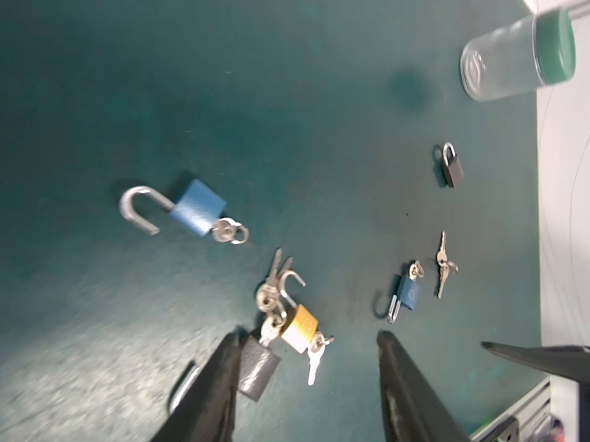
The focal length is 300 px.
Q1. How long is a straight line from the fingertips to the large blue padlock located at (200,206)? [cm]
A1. The fingertips are 11cm from the large blue padlock located at (200,206).

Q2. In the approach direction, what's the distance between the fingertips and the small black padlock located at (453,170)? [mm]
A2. Approx. 280mm.

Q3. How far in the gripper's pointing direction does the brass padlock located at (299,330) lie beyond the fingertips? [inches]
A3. Roughly 4in ahead of the tips.

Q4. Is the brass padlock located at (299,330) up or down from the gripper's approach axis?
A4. In the gripper's frame, the vertical direction toward the brass padlock located at (299,330) is down.

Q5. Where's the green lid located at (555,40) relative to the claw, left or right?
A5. For the green lid located at (555,40), it's right.

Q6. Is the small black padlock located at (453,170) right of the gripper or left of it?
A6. Pretty sure it's right.

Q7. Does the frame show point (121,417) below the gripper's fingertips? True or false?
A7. True.

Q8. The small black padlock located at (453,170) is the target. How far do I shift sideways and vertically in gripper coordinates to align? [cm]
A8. The alignment correction needed for the small black padlock located at (453,170) in the tool frame is 19cm right and 7cm down.

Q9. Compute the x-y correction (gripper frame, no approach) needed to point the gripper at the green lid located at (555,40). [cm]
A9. The alignment correction needed for the green lid located at (555,40) in the gripper's frame is 28cm right and 7cm up.

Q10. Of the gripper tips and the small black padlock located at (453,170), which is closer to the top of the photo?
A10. The small black padlock located at (453,170) is nearer the top of the photo than the gripper tips.

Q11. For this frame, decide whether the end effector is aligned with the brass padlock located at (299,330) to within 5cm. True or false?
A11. False.

